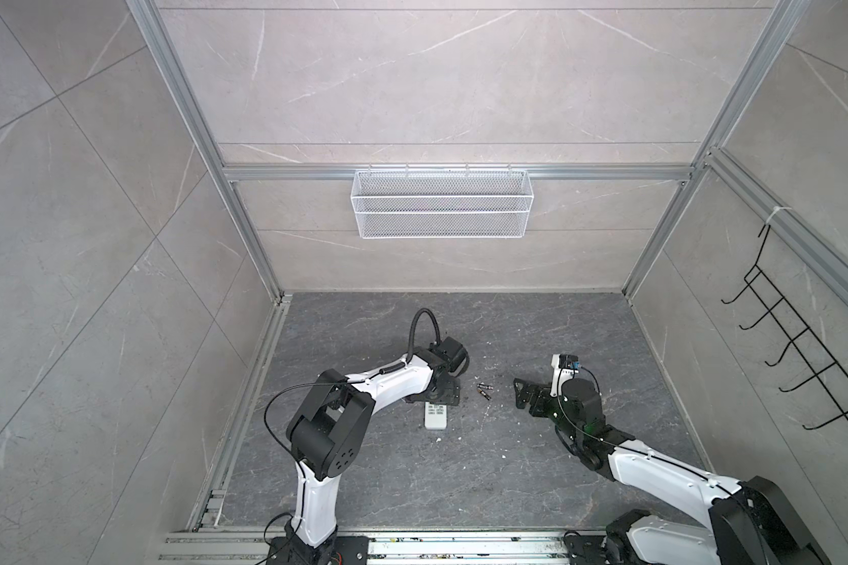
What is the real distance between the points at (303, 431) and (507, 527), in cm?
52.0
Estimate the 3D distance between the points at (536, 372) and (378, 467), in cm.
49.2
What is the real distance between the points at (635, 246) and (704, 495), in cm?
85.2
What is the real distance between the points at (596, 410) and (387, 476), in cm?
48.6
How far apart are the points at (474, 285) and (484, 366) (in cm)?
32.4
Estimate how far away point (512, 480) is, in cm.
85.1
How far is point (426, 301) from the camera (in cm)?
120.6
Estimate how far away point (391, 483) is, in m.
0.848
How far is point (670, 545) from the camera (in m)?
0.561
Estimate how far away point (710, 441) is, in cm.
92.1
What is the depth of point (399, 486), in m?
0.840
